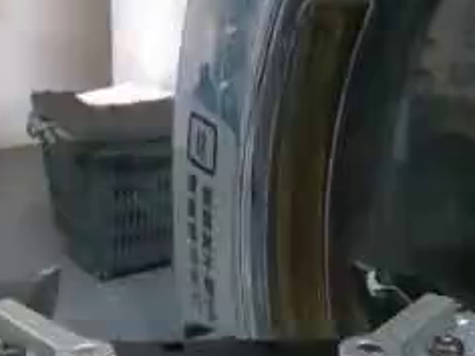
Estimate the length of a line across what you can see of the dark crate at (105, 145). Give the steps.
Physical size: about 43.2 cm
Opposite edges: (99, 108), (102, 279)
Size in the image = sqrt((102 - 99)^2 + (279 - 108)^2) = 171 px
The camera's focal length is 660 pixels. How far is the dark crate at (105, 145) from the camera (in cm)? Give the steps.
Distance from the camera = focal length * physical size / size in the image = 660 * 43.2 / 171 = 166.7 cm
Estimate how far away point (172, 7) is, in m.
1.739
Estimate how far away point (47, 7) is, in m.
3.091
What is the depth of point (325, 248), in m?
0.263
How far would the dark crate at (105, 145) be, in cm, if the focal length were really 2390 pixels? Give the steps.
Distance from the camera = focal length * physical size / size in the image = 2390 * 43.2 / 171 = 603.8 cm
